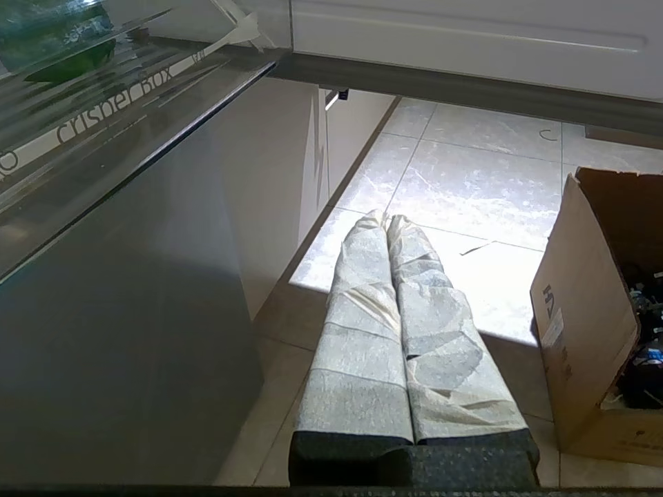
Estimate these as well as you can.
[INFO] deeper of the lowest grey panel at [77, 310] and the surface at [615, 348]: The surface at [615, 348].
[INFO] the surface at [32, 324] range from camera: 0.436 metres.
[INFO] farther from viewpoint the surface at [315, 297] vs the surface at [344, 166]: The surface at [344, 166].
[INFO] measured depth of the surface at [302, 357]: 1.170 metres.
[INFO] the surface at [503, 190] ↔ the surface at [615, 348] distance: 1.089 metres.
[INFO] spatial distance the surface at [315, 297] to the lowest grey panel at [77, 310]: 0.880 metres.
